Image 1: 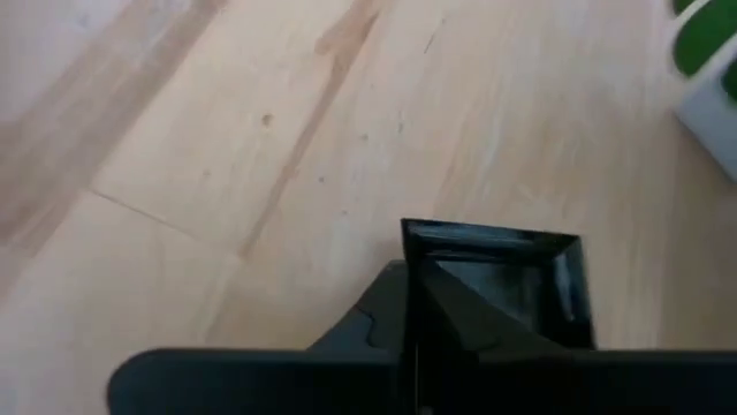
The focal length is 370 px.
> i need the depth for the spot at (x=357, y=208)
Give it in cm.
Approximately 11.8cm.
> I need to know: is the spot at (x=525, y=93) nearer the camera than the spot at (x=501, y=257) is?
nope
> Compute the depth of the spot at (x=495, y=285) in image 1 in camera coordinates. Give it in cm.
The camera is 12.1cm from the spot at (x=495, y=285) in image 1.
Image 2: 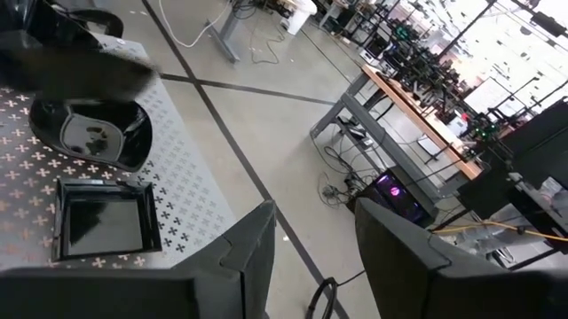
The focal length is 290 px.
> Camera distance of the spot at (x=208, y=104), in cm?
221.3cm or so.
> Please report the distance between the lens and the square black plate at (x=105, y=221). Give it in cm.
It's 21.1cm away.
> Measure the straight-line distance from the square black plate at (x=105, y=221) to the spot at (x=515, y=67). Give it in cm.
Somewhere around 502.9cm.
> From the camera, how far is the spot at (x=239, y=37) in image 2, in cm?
The depth is 348.1cm.
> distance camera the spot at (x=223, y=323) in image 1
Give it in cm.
Roughly 10.1cm from the viewpoint.
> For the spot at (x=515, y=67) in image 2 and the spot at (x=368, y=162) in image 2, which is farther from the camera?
I'd go with the spot at (x=515, y=67) in image 2.
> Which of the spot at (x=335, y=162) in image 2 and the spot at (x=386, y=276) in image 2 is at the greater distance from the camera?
It's the spot at (x=335, y=162) in image 2.
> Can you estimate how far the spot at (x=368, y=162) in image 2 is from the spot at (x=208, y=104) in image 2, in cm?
I get 152.4cm.
